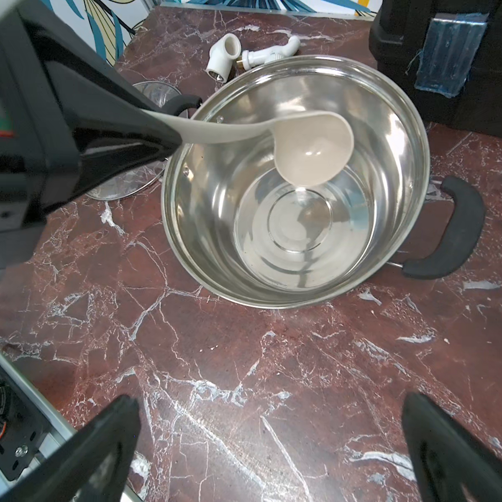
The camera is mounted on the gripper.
### Please check if the fingers are aligned to the steel pot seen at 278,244 within 1 inch.
no

### Please check if the fingers are aligned to the black handle seen at 445,260 within 2 inches.
no

### Quick check: fingertips to the black handle seen at 445,260, along the approach axis, how far, in inches? No need to be exact. Just the number.
5

### Is the spoon left or right of the robot hand?
right

